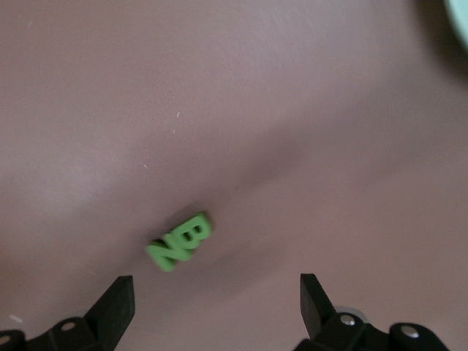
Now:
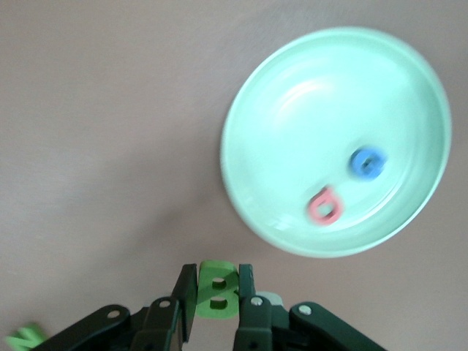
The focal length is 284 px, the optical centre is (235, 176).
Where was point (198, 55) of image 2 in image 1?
out of view
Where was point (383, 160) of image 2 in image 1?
out of view
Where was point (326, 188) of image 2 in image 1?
out of view
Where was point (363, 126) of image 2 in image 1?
out of view
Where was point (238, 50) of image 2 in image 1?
out of view
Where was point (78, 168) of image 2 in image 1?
[229, 13]
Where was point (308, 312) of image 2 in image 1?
on the gripper
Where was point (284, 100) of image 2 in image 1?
out of view
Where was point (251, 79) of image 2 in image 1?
out of view
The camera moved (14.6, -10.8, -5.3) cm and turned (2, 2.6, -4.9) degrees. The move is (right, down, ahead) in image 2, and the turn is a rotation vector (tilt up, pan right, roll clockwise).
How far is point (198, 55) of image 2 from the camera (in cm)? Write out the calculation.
Same point in image 1: out of view, so can't triangulate
Depth by eye ≈ 24.8 cm
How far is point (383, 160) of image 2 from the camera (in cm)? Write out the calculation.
Same point in image 1: out of view, so can't triangulate
Depth by eye ≈ 26.4 cm
